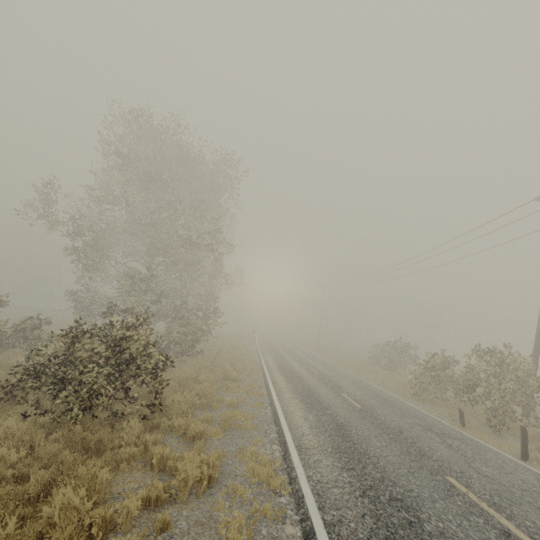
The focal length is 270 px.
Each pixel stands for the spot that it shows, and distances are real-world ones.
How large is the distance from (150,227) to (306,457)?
16.6m

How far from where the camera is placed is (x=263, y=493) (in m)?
5.42

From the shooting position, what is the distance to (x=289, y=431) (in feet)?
27.2

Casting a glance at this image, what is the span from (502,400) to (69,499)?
14909mm

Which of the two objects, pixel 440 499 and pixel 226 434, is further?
pixel 226 434

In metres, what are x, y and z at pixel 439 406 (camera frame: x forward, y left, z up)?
(15.05, -9.43, -7.60)

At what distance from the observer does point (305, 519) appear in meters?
4.70

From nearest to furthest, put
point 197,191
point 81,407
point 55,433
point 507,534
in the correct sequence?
point 507,534 < point 55,433 < point 81,407 < point 197,191

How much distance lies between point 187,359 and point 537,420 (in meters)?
18.2

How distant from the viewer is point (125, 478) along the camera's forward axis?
5.40m

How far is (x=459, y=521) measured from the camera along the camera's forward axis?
4.90 m

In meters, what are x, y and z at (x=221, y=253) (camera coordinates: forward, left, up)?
(18.84, 3.39, 1.15)

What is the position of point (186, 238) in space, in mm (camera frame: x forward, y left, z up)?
(17719, 5454, 2076)

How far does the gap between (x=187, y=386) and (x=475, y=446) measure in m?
10.5

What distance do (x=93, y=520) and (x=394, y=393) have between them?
17257 millimetres

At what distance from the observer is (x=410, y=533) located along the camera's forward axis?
448 cm

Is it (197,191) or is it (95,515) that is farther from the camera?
(197,191)

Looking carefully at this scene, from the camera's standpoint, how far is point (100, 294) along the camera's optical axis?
75.1 feet

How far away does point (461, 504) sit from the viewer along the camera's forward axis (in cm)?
543

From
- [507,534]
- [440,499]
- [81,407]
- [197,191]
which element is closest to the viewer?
[507,534]

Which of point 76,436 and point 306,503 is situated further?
point 76,436

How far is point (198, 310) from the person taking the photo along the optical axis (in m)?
21.5

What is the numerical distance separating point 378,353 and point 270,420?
82.8 feet
